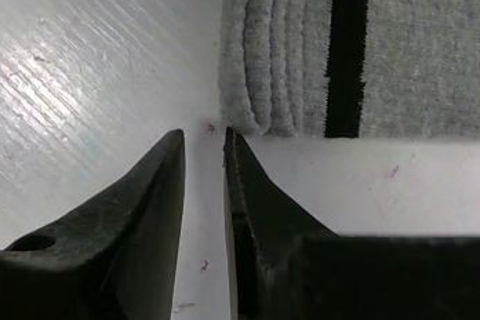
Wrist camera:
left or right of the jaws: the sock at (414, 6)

right

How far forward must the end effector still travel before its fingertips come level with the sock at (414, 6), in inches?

1.6

